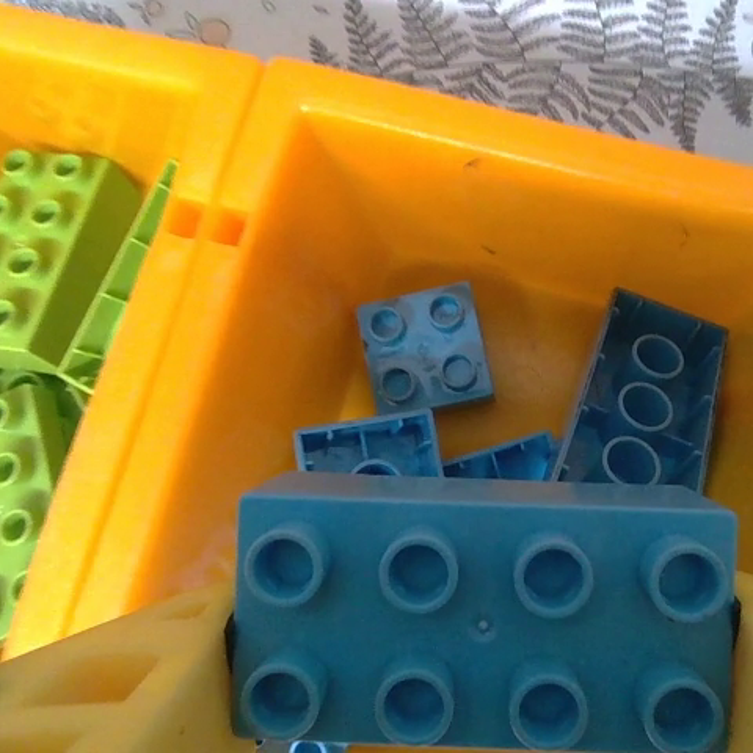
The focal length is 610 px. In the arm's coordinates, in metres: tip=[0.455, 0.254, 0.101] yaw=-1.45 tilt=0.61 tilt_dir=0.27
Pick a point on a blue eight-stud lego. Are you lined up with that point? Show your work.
Blue eight-stud lego: at (483, 603)
Spot straight below the gripper: (476, 609)
Error right in the picture ≈ 0.003 m
Error up in the picture ≈ 0.005 m
Picture right, in the arm's axes = (cos(yaw), sin(yaw)) = (cos(-1.45), sin(-1.45)) = (0.121, -0.993)
Picture up, in the arm's axes = (-sin(yaw), cos(yaw)) = (0.993, 0.121)
Move = error right * picture right + error up * picture up = 0.003 * (0.121, -0.993) + 0.005 * (0.993, 0.121) = (0.005, -0.002) m
New position = tip + move = (0.455, 0.254) + (0.005, -0.002) = (0.460, 0.252) m
Distance to move = sqrt(0.005^2 + (-0.002)^2) = 0.005 m
Lined up (within 0.02 m)? 0.005 < 0.02, so yes
